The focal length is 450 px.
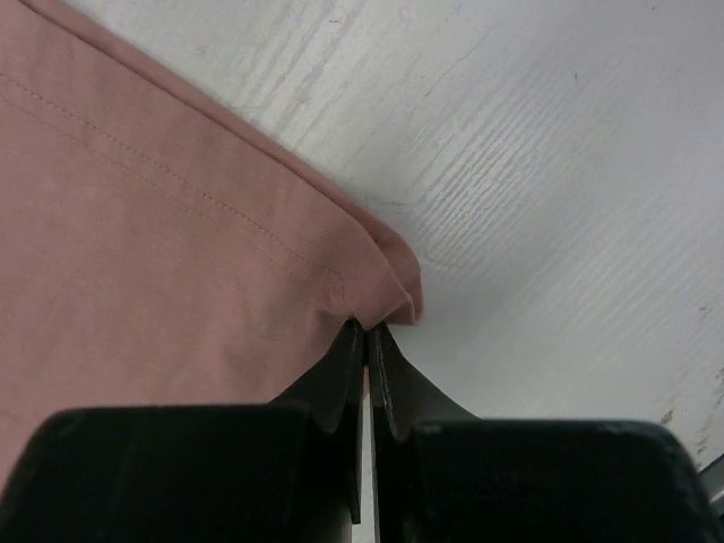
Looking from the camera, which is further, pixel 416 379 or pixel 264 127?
pixel 264 127

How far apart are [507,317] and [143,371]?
0.415 feet

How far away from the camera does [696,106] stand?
12.8cm

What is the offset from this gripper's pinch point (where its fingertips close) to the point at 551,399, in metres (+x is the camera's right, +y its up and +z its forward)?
(0.067, -0.026, 0.010)

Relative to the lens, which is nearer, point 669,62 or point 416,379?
point 416,379

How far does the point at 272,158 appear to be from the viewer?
13.1cm

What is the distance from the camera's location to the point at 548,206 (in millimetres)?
137

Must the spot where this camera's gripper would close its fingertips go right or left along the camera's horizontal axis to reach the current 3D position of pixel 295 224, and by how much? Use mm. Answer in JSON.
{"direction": "left", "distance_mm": 22}

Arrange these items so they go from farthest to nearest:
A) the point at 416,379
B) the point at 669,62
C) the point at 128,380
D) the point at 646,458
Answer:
the point at 128,380 > the point at 669,62 > the point at 416,379 > the point at 646,458

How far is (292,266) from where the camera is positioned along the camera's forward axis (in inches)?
5.55

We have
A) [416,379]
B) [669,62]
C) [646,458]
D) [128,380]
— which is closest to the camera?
[646,458]

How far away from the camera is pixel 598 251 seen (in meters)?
0.142

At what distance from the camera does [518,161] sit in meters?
0.132

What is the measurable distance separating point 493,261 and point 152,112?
11.2 centimetres

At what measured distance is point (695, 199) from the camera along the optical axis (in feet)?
0.448

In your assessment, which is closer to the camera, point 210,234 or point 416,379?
point 416,379

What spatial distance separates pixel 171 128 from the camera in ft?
0.420

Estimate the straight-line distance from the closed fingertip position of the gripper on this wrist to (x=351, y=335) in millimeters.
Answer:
23

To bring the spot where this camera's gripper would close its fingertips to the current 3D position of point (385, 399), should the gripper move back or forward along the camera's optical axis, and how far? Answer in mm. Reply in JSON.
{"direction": "back", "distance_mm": 66}

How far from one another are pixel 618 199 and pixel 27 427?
0.717 ft

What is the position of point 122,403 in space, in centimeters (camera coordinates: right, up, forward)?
(-8.9, -4.5, 15.8)

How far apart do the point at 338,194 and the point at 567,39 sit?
77 millimetres

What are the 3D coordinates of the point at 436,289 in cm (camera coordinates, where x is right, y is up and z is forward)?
(2.1, -0.3, 14.5)

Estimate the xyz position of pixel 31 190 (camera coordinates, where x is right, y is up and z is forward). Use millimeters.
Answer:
(-104, 27, 134)

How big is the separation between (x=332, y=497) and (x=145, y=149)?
0.380ft

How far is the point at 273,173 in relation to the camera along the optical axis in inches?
5.21
